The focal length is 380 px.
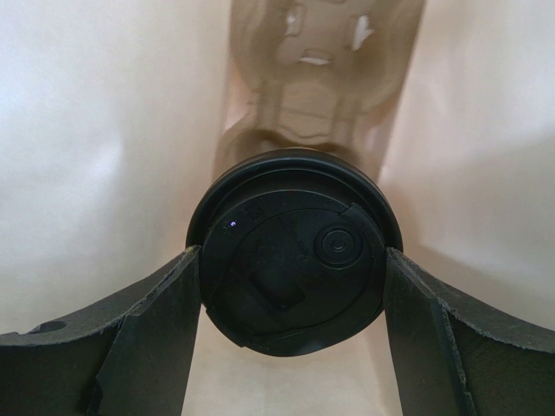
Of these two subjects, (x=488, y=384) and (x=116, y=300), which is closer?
(x=488, y=384)

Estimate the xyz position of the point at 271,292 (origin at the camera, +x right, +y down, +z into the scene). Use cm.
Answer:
(-0.2, 3.2, 14.1)

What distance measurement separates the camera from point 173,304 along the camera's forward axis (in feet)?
0.351

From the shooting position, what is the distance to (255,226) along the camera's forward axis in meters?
0.135

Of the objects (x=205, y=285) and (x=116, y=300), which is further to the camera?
(x=205, y=285)

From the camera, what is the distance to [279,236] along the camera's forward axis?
0.135 metres

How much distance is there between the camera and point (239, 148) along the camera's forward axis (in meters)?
0.205

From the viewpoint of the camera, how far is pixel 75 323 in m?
0.078

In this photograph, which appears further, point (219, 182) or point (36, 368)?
point (219, 182)

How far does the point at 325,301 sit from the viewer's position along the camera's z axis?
0.141m

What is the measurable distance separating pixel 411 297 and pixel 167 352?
7.1cm

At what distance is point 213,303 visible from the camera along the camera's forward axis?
5.64 inches

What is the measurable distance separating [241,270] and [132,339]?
60 millimetres

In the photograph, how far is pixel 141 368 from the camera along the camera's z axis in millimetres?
87

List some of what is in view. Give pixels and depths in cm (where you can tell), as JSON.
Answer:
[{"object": "bag", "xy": [78, 174]}, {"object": "coffee", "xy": [293, 217], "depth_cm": 13.3}, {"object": "moulded pulp carrier", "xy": [313, 70]}]

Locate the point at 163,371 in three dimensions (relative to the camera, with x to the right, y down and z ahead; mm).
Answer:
(-30, 44, 101)

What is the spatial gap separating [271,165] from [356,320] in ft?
0.222
